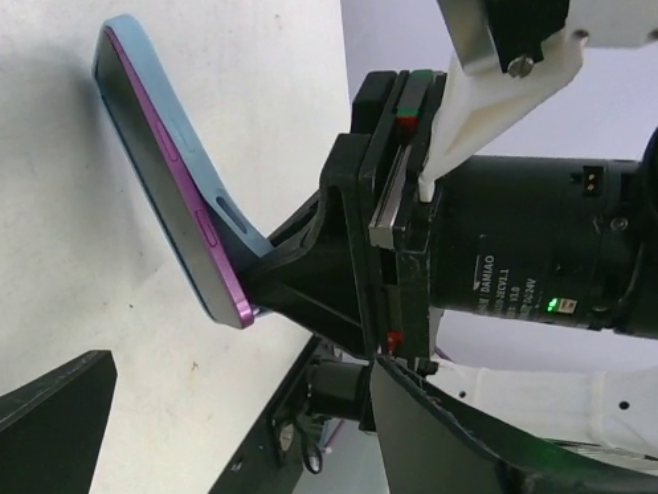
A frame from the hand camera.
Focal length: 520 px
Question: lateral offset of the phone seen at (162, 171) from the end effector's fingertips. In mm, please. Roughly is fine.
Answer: That's 43 mm to the left.

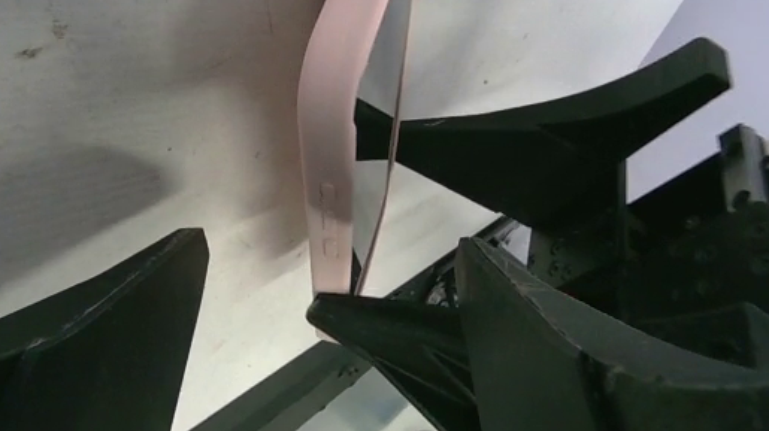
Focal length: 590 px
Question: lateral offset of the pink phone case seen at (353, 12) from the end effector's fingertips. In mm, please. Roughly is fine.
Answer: That's 6 mm to the right.

